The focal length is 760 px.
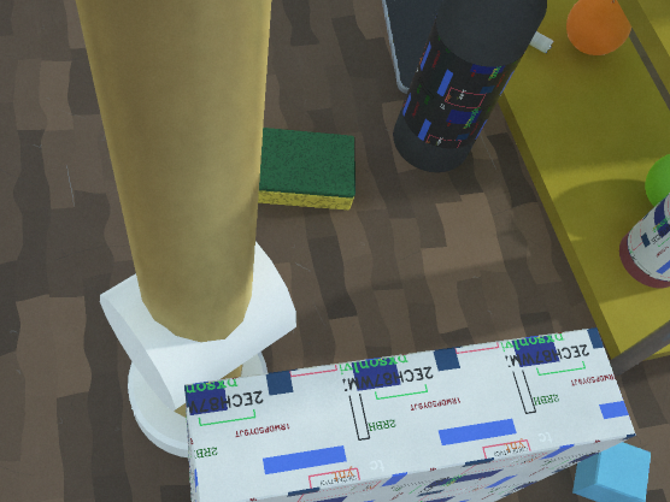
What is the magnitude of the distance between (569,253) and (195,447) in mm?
488

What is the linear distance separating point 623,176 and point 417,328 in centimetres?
26.2

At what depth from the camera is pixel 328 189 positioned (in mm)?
668

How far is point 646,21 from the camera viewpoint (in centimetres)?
55.8

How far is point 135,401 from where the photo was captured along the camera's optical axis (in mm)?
550

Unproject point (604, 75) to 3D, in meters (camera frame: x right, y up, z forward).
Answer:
(0.276, 0.181, 0.797)

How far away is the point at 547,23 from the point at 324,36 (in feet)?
0.782

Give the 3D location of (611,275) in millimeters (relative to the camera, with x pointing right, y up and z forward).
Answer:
(245, -22, 687)

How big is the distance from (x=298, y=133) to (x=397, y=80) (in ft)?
0.457

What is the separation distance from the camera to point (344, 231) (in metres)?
0.683

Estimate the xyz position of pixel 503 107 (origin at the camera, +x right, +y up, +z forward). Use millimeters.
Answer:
(168, 143, 772)

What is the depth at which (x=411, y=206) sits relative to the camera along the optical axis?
2.319 ft

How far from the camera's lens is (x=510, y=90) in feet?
2.520

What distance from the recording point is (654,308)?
0.678 m

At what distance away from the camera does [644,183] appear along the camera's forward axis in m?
0.741

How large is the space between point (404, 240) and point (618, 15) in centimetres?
31.6

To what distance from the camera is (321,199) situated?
2.215ft
